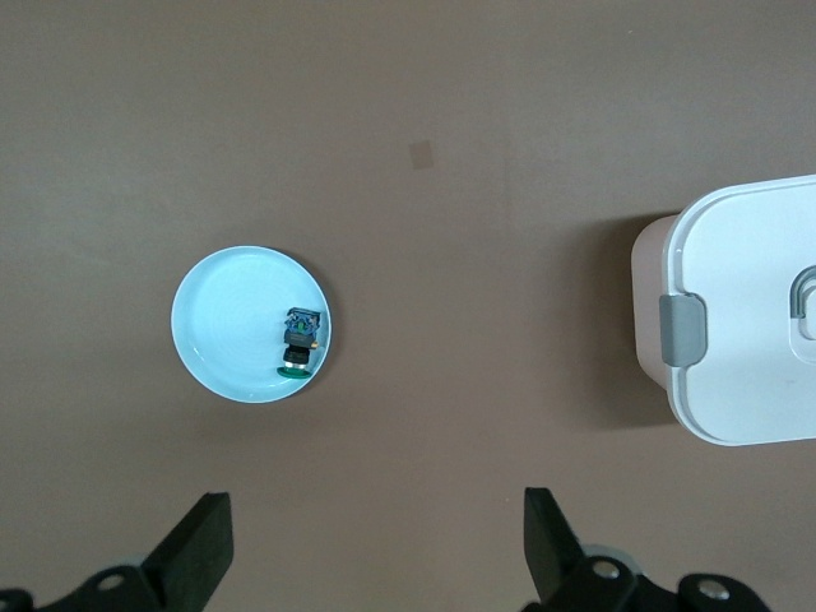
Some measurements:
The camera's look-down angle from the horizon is 82 degrees.
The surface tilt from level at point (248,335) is 1 degree.
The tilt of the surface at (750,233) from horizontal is 5 degrees.
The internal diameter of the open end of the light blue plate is 17 centimeters.
